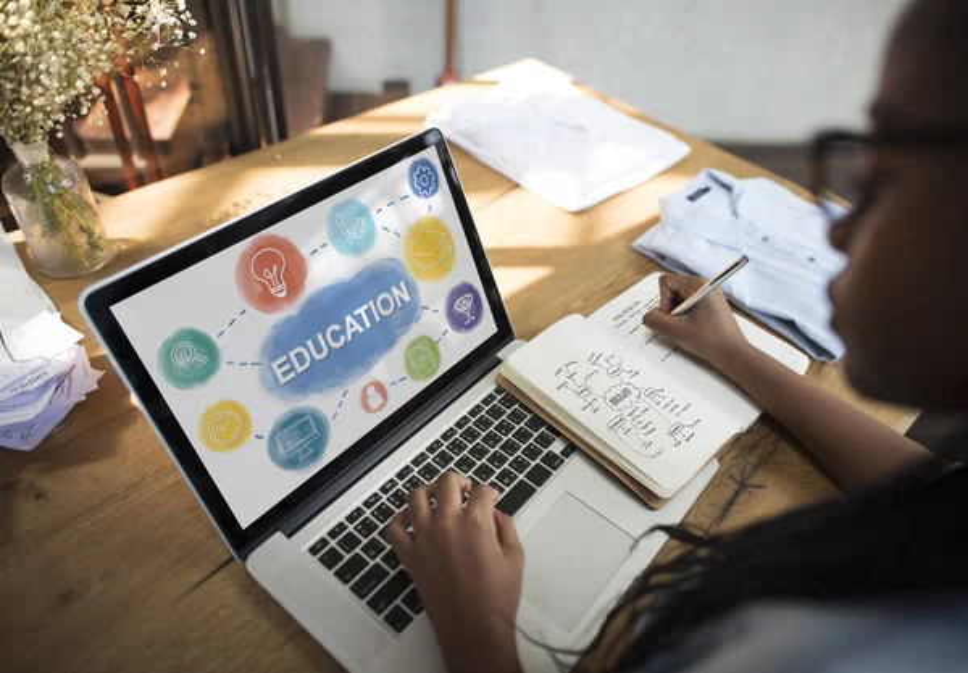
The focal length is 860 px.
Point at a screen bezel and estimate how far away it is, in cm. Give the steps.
Position in the image: (233, 236)
Endpoints: (155, 426), (465, 197)
Size in pixels = sqrt((465 - 155)^2 + (426 - 197)^2) = 385 px
True size: about 29.7 cm
Distance from the camera = focal length * true size / size in pixels = 860 * 29.7 / 385 = 66.3 cm
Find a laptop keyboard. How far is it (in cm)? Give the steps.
Position in the image: (457, 449)
Endpoints: (341, 581), (538, 417)
Size in pixels = sqrt((538 - 341)^2 + (581 - 417)^2) = 256 px
True size: about 22.2 cm
Distance from the camera = focal length * true size / size in pixels = 860 * 22.2 / 256 = 74.6 cm
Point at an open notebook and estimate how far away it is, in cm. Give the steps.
Position in the image: (638, 392)
Endpoints: (509, 360), (754, 422)
Size in pixels = sqrt((754 - 509)^2 + (422 - 360)^2) = 253 px
True size: about 23.4 cm
Distance from the camera = focal length * true size / size in pixels = 860 * 23.4 / 253 = 79.5 cm
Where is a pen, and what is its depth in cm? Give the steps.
Position in the image: (712, 286)
Endpoints: (670, 313), (747, 257)
Size in pixels = sqrt((747 - 670)^2 + (313 - 257)^2) = 95 px
True size: about 9.5 cm
Distance from the camera = focal length * true size / size in pixels = 860 * 9.5 / 95 = 86.0 cm
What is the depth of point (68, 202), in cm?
88.5
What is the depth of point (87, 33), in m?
0.803
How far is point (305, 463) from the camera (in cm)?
72.1
